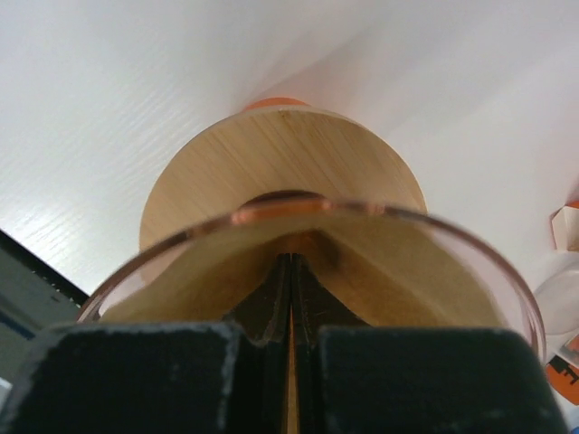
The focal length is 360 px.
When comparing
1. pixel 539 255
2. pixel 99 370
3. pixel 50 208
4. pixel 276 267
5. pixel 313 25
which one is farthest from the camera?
pixel 539 255

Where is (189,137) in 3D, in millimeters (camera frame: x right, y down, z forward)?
(-74, -57, 264)

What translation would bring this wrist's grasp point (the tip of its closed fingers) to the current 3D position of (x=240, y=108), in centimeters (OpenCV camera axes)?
(-3.4, -9.4, 10.9)

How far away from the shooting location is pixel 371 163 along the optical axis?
0.13 meters

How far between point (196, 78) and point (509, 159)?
25.7 cm

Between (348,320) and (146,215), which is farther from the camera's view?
(146,215)

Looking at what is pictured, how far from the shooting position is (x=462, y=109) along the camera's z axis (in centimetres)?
27.2

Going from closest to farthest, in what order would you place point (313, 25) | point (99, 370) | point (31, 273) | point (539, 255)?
point (99, 370) → point (313, 25) → point (31, 273) → point (539, 255)

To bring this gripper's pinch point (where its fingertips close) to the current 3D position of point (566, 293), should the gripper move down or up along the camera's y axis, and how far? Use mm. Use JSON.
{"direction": "down", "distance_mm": 65}

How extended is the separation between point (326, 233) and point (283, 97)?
16.0 cm

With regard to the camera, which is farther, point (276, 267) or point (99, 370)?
point (276, 267)

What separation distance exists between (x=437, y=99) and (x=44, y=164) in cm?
29.8

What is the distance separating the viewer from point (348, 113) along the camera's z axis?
26.6cm

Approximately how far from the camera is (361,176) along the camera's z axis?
136mm

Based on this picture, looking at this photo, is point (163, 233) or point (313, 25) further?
point (313, 25)

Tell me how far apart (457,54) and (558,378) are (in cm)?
37.4

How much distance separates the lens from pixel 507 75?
0.26 metres

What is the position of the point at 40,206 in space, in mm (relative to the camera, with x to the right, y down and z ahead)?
(-194, -6, 277)

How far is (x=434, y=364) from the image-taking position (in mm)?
31

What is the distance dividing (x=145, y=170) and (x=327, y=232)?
0.638ft

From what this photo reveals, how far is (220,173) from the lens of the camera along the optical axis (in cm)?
13.0

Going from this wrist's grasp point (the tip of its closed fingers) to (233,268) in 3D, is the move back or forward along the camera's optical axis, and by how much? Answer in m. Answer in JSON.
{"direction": "back", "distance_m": 0.026}

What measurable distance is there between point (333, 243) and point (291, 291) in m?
0.03

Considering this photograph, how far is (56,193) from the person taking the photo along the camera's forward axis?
0.27m

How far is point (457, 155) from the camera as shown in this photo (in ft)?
0.94

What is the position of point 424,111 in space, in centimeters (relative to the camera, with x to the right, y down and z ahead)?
(10.4, -7.9, 27.0)

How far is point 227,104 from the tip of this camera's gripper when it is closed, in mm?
150
